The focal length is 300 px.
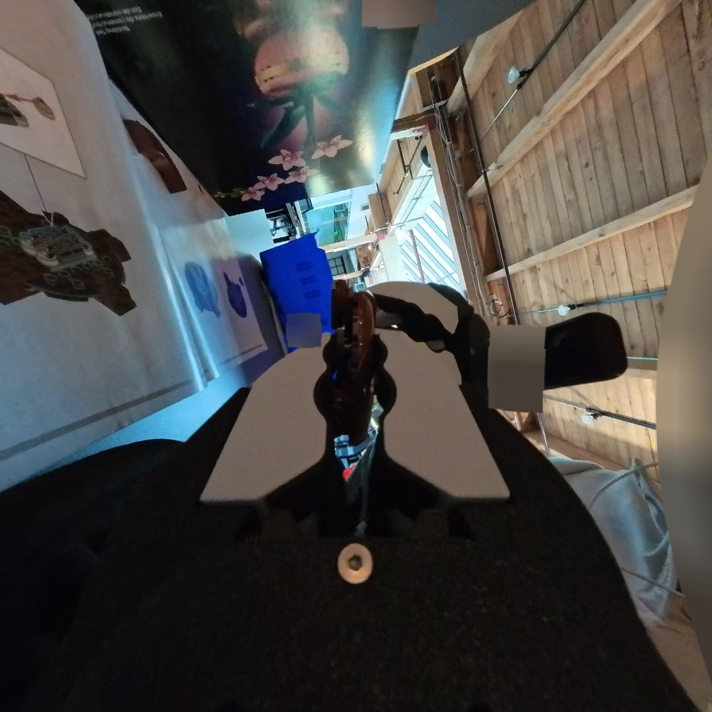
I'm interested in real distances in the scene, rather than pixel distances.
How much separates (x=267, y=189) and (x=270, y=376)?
0.300 m

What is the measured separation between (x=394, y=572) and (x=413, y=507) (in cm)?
2.3

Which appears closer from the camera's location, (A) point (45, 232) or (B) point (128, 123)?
(A) point (45, 232)

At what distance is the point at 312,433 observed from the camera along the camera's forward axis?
0.259 feet

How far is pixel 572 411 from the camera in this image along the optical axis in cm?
365.7

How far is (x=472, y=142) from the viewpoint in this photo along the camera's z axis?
4116 mm

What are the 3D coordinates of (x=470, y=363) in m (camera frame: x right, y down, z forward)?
(0.084, 0.006, 0.221)

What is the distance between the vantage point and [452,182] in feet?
13.818

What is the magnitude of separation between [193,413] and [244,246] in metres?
0.319

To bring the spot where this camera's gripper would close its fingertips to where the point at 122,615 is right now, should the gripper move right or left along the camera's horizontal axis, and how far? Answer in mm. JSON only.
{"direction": "left", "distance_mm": 37}

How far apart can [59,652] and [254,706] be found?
32 millimetres

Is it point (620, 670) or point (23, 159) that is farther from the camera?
point (23, 159)

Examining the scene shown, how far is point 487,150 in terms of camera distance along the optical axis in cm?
389.9

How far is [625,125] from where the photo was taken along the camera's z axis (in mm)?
2367

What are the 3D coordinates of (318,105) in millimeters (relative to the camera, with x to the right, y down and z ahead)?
(-29, -192, 228)

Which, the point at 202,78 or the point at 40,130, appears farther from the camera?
the point at 202,78

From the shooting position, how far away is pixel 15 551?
0.218 ft

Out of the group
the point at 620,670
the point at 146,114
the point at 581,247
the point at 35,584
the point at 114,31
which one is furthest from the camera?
the point at 581,247

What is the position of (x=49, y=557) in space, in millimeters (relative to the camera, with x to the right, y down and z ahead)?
(-73, 48, 71)

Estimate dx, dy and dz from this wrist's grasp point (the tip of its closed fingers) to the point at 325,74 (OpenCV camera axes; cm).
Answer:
(-2.1, -18.4, 6.0)

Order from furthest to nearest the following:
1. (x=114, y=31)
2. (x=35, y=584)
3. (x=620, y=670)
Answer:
(x=114, y=31)
(x=35, y=584)
(x=620, y=670)

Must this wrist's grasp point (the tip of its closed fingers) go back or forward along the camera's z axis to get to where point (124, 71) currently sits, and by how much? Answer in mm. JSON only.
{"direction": "forward", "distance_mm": 26}

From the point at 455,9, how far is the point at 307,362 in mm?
482

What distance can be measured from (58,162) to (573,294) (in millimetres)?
4068

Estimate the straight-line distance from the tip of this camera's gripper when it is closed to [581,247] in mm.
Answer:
3563

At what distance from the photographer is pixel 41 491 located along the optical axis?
0.250 feet

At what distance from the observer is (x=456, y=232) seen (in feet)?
13.927
